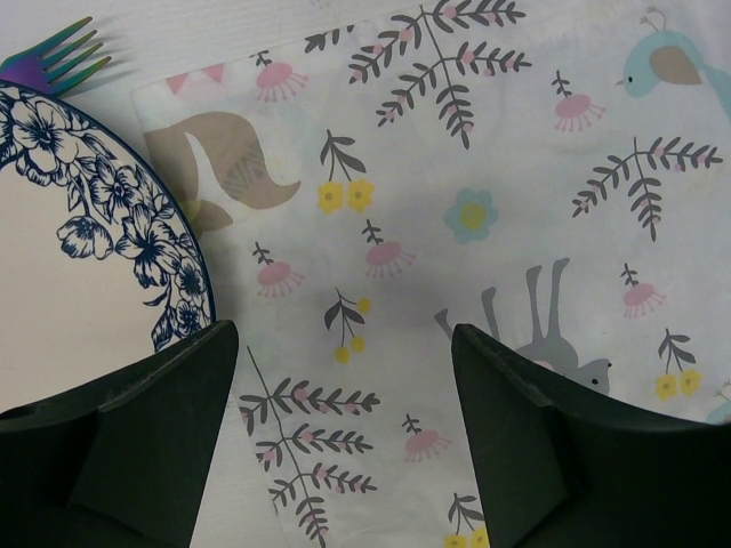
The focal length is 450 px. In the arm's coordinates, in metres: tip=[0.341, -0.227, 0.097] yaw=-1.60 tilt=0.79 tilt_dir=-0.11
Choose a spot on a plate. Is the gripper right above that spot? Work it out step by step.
Plate: pixel (105, 280)
Where the gripper would land: (337, 300)
Gap right in the image: about -0.113 m
Gap up in the image: about 0.010 m
Image right, in the arm's axes = (cos(yaw), sin(yaw)) = (cos(-1.60), sin(-1.60)) = (-0.029, -1.000)
Image up, in the arm's axes = (-sin(yaw), cos(yaw)) = (1.000, -0.029)
Move = gap right * image right + gap up * image up = -0.113 * (-0.029, -1.000) + 0.010 * (1.000, -0.029) = (0.013, 0.113) m
Goal = tip + move = (0.341, -0.227) + (0.013, 0.113) = (0.354, -0.114) m
Distance to move = sqrt(0.013^2 + 0.113^2) = 0.114 m
Lined up (within 0.02 m)? 0.114 >= 0.02, so no
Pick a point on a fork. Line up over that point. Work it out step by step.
Fork: pixel (34, 67)
Where the gripper would land: (337, 300)
Gap right in the image: about -0.139 m
Gap up in the image: about 0.108 m
Image right, in the arm's axes = (cos(yaw), sin(yaw)) = (cos(-1.60), sin(-1.60)) = (-0.029, -1.000)
Image up, in the arm's axes = (-sin(yaw), cos(yaw)) = (1.000, -0.029)
Move = gap right * image right + gap up * image up = -0.139 * (-0.029, -1.000) + 0.108 * (1.000, -0.029) = (0.112, 0.136) m
Goal = tip + move = (0.341, -0.227) + (0.112, 0.136) = (0.453, -0.091) m
Distance to move = sqrt(0.112^2 + 0.136^2) = 0.176 m
Lined up already (within 0.02 m)? 0.176 >= 0.02, so no
